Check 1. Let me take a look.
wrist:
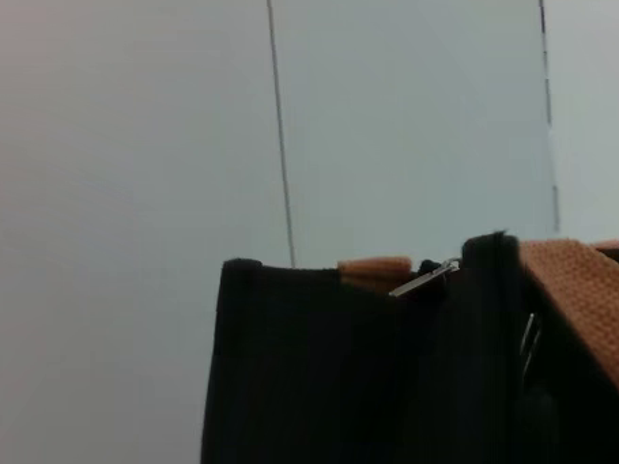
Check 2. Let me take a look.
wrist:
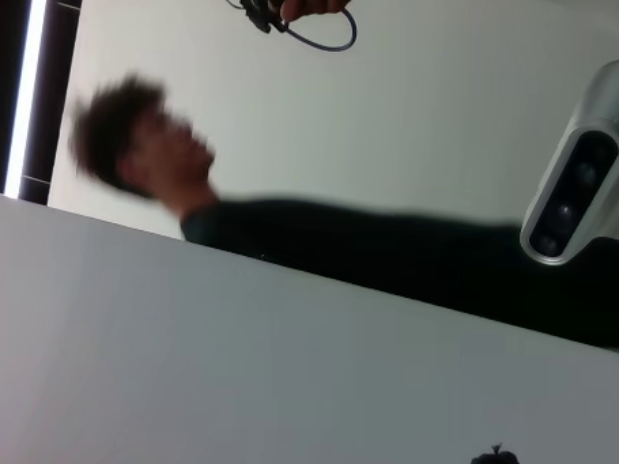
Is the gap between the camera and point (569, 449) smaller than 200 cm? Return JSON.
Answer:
{"estimate": true}
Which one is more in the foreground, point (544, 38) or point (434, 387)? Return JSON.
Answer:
{"estimate": "point (434, 387)"}
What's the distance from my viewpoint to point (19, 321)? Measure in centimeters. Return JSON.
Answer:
{"estimate_cm": 81.4}
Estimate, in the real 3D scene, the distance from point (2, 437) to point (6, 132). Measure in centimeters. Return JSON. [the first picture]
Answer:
{"estimate_cm": 15.9}
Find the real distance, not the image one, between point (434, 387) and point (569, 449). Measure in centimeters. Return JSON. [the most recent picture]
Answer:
{"estimate_cm": 12.3}
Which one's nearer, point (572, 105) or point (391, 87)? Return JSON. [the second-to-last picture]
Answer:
{"estimate": "point (391, 87)"}
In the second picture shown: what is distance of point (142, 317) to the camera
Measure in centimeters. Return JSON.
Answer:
{"estimate_cm": 79.2}
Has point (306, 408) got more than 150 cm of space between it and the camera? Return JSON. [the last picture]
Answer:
{"estimate": false}
